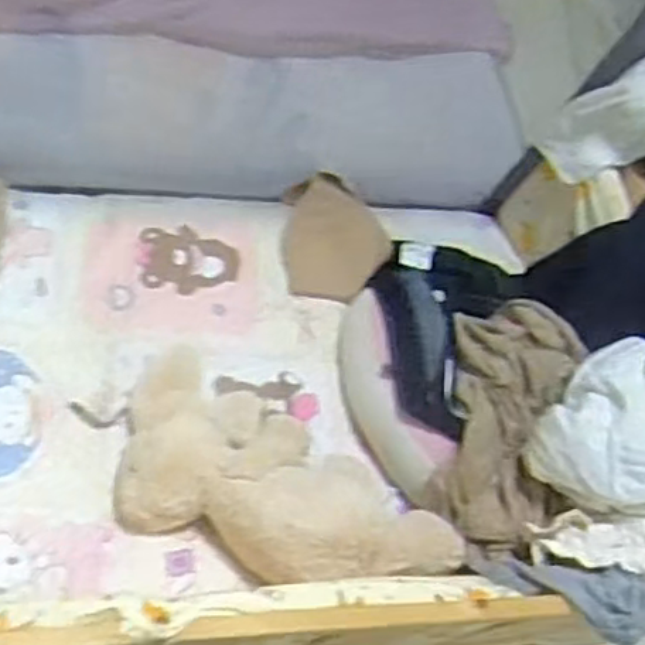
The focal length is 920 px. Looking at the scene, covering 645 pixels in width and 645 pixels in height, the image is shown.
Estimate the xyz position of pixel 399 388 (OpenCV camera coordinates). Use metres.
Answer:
(0.089, 0.076, 1.078)

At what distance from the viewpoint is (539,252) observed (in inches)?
49.82

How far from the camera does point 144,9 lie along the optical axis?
3.971 feet

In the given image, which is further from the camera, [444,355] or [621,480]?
[444,355]

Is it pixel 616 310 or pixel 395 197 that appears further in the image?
pixel 395 197

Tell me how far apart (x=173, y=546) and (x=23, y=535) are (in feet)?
0.518

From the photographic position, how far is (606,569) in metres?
0.926

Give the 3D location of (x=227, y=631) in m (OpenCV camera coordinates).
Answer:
(-0.082, 0.264, 0.792)

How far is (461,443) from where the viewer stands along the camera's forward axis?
1.037 m

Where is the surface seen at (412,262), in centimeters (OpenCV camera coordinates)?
(11.6, -7.8, 120.2)

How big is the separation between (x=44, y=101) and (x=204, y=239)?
254 millimetres

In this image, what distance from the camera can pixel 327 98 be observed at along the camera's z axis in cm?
140.4

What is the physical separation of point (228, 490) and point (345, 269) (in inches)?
14.71

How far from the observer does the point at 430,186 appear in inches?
56.74

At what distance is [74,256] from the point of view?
3.611ft

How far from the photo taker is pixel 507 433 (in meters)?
1.055

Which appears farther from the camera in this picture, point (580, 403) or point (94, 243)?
point (94, 243)

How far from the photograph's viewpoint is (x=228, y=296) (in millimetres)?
1149

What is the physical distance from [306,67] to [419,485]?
67.1 cm

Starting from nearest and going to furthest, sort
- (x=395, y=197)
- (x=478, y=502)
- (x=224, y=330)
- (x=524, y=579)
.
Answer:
1. (x=524, y=579)
2. (x=478, y=502)
3. (x=224, y=330)
4. (x=395, y=197)

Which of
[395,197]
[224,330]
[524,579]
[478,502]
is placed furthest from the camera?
[395,197]

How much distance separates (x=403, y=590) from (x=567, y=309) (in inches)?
17.19

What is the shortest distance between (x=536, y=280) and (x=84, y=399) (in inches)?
22.96
